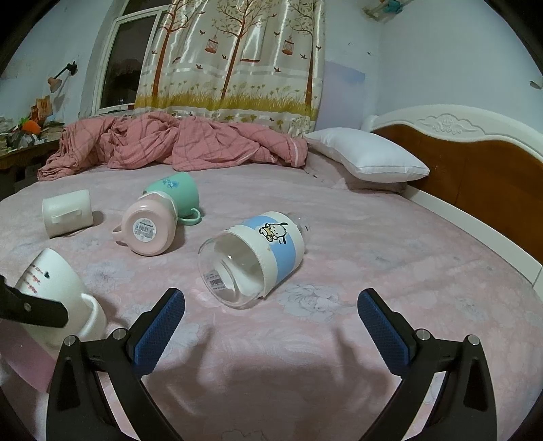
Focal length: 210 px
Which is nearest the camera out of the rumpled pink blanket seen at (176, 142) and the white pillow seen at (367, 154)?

The white pillow

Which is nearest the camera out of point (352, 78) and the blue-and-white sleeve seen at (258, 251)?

The blue-and-white sleeve seen at (258, 251)

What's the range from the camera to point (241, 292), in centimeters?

19 centimeters

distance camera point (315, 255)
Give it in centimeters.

30 centimeters

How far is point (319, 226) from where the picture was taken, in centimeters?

41 centimeters

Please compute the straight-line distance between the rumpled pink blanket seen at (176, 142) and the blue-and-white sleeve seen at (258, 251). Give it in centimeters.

94 centimeters

